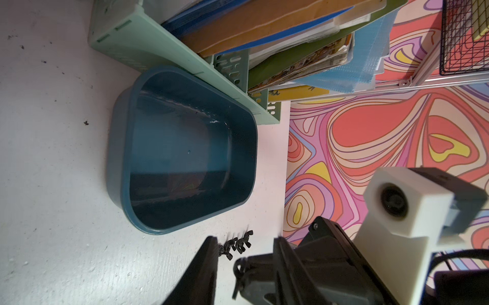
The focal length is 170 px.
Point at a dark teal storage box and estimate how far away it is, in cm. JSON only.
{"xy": [182, 155], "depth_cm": 26.3}
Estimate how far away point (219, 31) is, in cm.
17.0
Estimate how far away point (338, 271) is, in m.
0.120
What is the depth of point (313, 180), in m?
0.762
